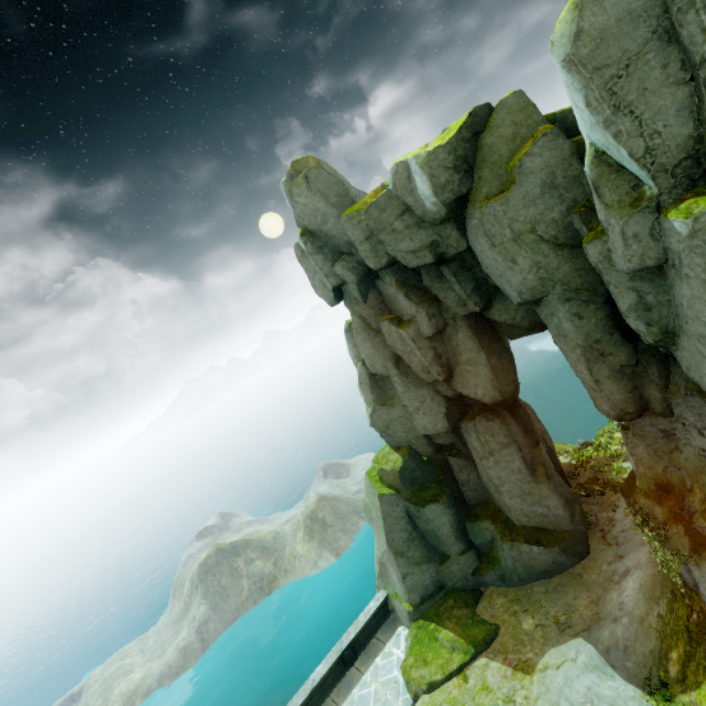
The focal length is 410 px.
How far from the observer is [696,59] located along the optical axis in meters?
5.98

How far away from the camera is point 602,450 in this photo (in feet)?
72.4

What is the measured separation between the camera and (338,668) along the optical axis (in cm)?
1869

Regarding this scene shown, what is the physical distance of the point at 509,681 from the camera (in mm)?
13813

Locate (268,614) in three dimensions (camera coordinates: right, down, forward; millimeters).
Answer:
(-9521, 29757, 47193)

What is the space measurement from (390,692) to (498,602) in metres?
5.65

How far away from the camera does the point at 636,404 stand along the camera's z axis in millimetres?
10979

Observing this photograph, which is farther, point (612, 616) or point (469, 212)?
point (612, 616)

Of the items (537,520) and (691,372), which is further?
(537,520)

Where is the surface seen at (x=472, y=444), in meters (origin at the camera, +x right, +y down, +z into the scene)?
(5.30, 3.99, 17.91)

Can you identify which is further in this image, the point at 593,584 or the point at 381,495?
the point at 381,495

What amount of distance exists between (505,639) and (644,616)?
5.13 m

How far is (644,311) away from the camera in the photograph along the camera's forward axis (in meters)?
8.49

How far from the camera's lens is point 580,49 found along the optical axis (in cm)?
666

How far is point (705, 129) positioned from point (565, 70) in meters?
2.45

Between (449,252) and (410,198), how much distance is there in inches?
84.3

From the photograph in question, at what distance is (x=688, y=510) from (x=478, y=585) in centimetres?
1081

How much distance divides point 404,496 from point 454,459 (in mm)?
2917

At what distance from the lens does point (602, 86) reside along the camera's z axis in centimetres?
674

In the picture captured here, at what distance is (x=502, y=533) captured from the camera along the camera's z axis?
17.4 meters

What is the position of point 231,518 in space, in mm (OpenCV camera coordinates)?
(-20549, 28031, 70507)

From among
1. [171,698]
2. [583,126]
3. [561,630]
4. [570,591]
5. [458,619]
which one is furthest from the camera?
[171,698]

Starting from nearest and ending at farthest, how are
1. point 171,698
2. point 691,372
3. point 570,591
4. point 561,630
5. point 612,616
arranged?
point 691,372 → point 612,616 → point 561,630 → point 570,591 → point 171,698
